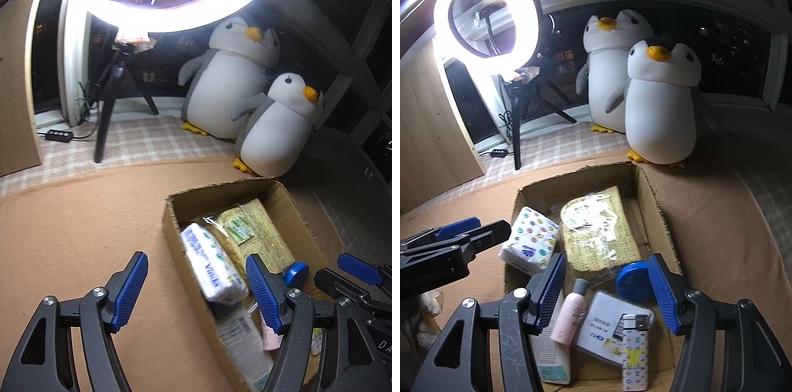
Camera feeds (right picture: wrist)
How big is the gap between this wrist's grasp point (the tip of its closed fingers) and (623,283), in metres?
0.063

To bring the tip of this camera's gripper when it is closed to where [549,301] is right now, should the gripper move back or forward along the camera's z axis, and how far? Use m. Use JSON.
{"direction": "back", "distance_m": 0.050}

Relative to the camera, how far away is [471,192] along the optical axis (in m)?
0.386

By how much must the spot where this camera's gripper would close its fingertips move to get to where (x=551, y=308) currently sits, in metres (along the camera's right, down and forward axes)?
(-0.031, 0.008, -0.050)

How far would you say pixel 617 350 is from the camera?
0.130 m

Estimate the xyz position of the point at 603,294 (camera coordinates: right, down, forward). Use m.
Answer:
(0.006, 0.100, 0.169)

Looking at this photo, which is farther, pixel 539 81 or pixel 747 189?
pixel 539 81

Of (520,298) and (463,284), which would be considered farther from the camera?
(463,284)

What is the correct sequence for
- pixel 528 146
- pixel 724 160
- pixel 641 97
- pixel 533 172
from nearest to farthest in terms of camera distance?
1. pixel 641 97
2. pixel 724 160
3. pixel 533 172
4. pixel 528 146

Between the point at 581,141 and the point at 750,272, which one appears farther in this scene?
the point at 581,141

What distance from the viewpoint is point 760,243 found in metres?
0.181

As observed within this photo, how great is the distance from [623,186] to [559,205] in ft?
0.316

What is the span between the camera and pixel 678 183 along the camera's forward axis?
0.906ft

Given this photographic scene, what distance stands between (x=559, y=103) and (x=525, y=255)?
44.2cm

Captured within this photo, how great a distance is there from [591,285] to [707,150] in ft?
1.037

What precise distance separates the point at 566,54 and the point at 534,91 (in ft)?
0.404

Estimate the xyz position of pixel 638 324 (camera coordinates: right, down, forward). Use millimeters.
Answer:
(38, 116, 136)

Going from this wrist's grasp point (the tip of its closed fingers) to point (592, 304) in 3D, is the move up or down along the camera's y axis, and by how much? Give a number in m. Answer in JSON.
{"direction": "down", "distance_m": 0.064}

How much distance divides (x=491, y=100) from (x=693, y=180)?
0.489 meters

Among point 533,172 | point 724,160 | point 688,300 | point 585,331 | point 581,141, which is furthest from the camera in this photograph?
point 581,141

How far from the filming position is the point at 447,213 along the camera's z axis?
0.372 metres

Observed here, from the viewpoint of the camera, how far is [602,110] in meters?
0.356

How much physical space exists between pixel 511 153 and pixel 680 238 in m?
0.429

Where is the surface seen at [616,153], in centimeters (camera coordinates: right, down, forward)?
(3.8, -8.2, 35.1)

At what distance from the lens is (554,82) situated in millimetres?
412

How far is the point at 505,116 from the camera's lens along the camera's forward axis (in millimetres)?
395

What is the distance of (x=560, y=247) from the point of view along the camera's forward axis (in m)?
0.240
